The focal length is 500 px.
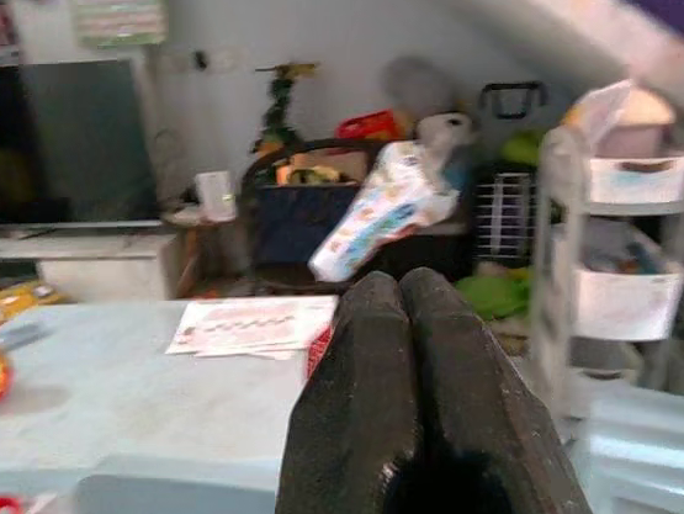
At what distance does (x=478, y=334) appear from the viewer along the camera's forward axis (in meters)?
0.070

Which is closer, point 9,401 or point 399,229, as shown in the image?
point 9,401

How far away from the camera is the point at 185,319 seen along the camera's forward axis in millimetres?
1034

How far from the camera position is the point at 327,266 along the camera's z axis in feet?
4.300

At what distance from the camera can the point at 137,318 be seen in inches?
41.46

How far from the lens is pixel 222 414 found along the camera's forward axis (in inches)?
30.46

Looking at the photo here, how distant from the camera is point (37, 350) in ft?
3.152

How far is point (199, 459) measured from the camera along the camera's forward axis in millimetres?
692

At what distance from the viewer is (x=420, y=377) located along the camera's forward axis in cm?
6.6

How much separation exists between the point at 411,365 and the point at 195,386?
2.751 ft

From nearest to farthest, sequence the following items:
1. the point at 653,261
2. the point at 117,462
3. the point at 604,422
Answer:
the point at 117,462, the point at 604,422, the point at 653,261

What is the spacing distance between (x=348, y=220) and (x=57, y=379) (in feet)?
2.399

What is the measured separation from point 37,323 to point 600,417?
1.145 meters

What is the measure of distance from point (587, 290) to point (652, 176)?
0.853 feet

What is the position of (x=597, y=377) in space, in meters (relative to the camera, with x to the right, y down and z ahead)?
(0.610, 0.289, 1.173)

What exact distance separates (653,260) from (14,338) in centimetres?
136.9

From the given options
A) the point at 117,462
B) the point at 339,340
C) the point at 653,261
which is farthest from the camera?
the point at 653,261

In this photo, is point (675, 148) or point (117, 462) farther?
point (675, 148)

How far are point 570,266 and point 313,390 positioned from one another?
1.142 m

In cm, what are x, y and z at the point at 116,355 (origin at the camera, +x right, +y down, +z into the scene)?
(-41.7, 18.3, 93.0)

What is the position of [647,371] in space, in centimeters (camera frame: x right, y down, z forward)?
(72.3, 27.1, 115.6)

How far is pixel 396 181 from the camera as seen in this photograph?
125.9cm
